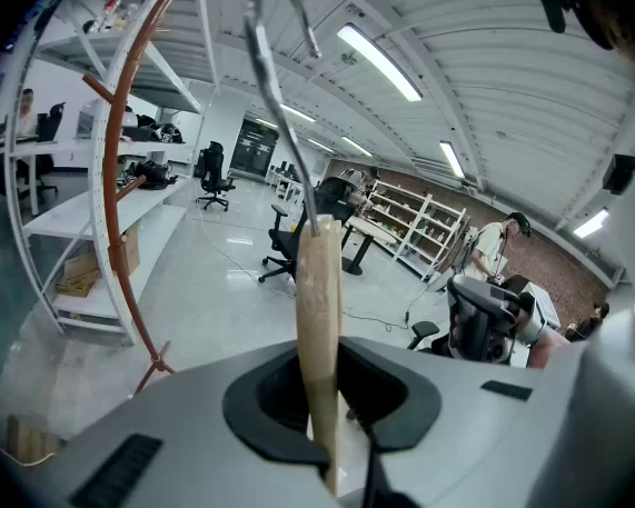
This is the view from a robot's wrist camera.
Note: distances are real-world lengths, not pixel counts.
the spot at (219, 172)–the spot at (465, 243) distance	3.36 meters.
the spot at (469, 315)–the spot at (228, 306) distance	1.37 meters.
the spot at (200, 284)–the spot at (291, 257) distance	0.79 meters.
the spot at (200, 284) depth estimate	1.22 meters.
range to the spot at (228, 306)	1.17 meters.
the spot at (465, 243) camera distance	1.27 meters.
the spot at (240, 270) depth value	1.58 meters.
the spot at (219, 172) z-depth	2.35 meters.
